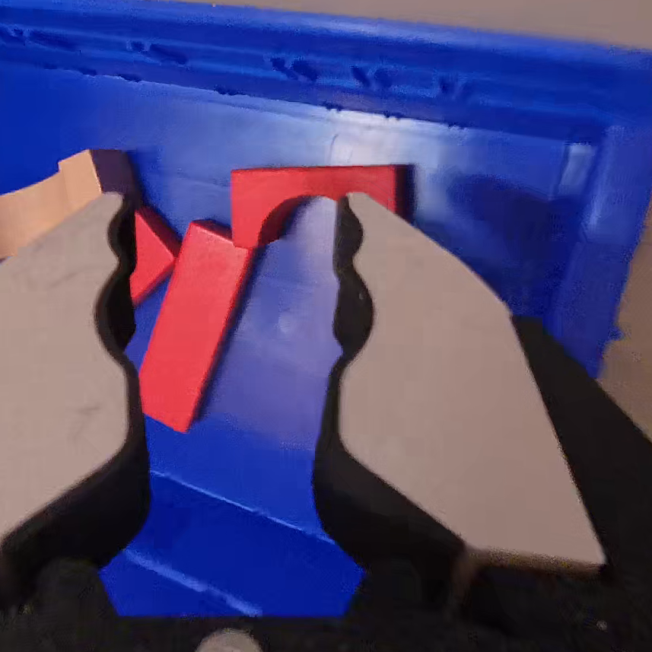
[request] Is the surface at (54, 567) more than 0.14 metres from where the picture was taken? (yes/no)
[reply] No
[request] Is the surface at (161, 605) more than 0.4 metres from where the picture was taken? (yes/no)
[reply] No
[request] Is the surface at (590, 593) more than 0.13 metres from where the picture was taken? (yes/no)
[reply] No
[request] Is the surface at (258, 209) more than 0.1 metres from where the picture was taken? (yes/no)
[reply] Yes
